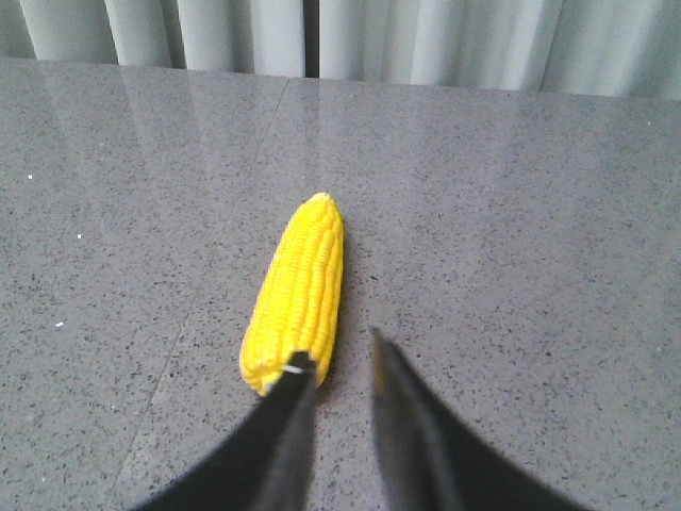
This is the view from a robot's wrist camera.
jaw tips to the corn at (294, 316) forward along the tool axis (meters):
0.161
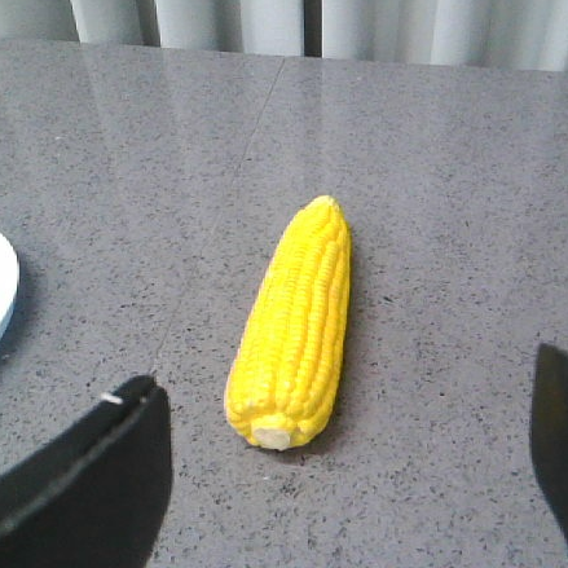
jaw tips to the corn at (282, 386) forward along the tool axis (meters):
0.141
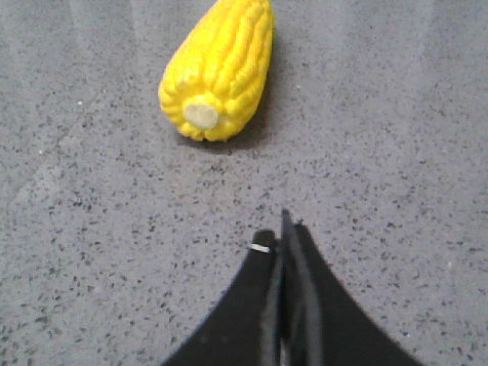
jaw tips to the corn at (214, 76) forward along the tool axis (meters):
0.136
